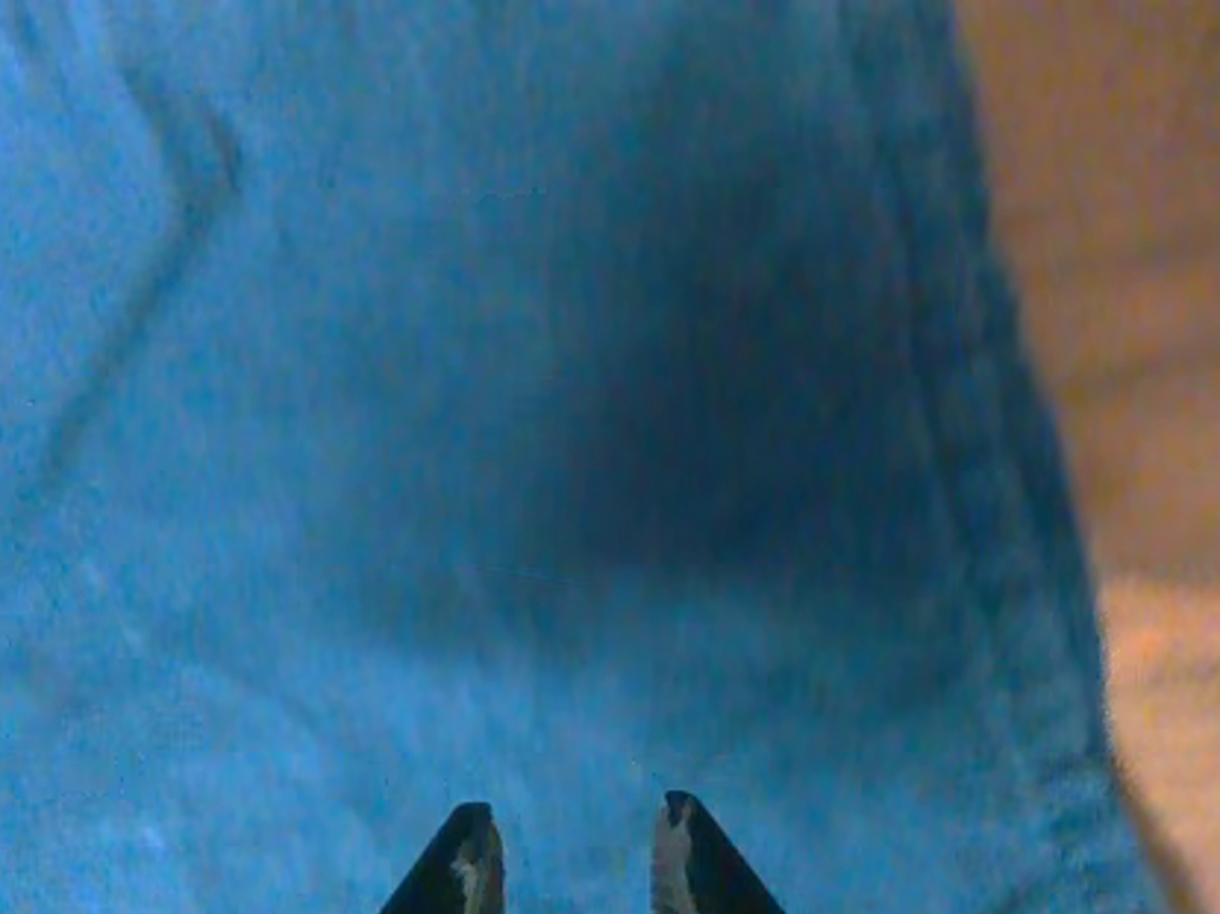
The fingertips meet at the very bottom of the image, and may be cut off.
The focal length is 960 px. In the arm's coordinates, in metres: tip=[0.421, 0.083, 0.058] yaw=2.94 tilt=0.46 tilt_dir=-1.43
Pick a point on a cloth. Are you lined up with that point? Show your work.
Cloth: pixel (224, 439)
Going straight down, the gripper lands at: (637, 734)
Offset right in the image ~ -0.075 m
Offset up in the image ~ 0.051 m
Image right, in the arm's axes = (cos(yaw), sin(yaw)) = (cos(2.94), sin(2.94)) = (-0.980, 0.200)
Image up, in the arm's axes = (-sin(yaw), cos(yaw)) = (-0.200, -0.980)
Move = offset right * image right + offset up * image up = -0.075 * (-0.980, 0.200) + 0.051 * (-0.200, -0.980) = (0.063, -0.065) m
New position = tip + move = (0.421, 0.083) + (0.063, -0.065) = (0.484, 0.018) m
Length of the move = sqrt(0.063**2 + (-0.065)**2) = 0.091 m
Lined up (within 0.02 m)? 0.091 >= 0.02, so no
